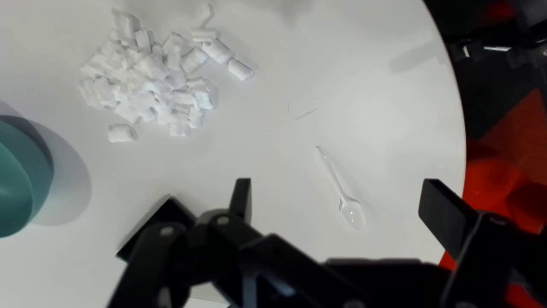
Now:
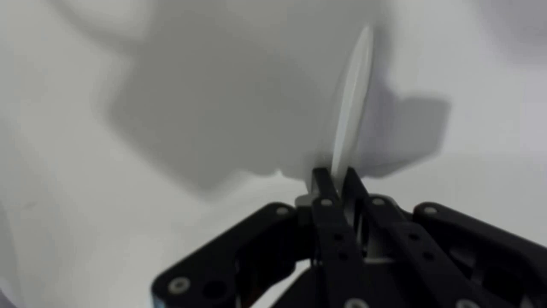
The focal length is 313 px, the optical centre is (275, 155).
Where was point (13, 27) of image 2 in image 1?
[222, 191]
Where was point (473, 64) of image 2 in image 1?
[370, 147]
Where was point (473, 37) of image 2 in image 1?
[365, 140]
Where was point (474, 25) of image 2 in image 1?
[363, 137]
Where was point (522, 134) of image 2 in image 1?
[403, 160]
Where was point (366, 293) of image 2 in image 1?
on the gripper
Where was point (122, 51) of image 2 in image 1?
[255, 185]
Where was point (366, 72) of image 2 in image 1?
[335, 163]
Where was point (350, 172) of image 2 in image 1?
on the gripper
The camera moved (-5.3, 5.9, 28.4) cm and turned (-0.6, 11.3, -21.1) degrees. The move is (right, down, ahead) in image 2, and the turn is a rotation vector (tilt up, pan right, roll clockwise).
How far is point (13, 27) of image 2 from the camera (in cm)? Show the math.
Match in image 1: (222, 191)
Lens distortion: small
With the camera's turn undone = (222, 191) rotated by (0.6, -11.3, 21.1) degrees = (147, 155)
Shift in x = 147 - 13 = 134 px
Pixels from centre = 147 - 275 = -128 px
Depth = (focal length * move right - pixels from centre * move ahead) / shift = (313 * (-5.3) - (-128) * 28.4) / 134 = (-1658.9 - (-3635.2)) / 134 = 1976.3 / 134 = 14.7 cm
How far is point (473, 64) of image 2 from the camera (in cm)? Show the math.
Match in image 1: (370, 147)
Lens distortion: small
With the camera's turn undone = (370, 147) rotated by (0.6, -11.3, 21.1) degrees = (304, 167)
Shift in x = 304 - 473 = -169 px
Pixels from centre = 304 - 275 = 29 px
Depth = (focal length * move right - pixels from centre * move ahead) / shift = (313 * (-5.3) - 29 * 28.4) / (-169) = (-1658.9 - 823.6) / (-169) = -2482.5 / (-169) = 14.7 cm
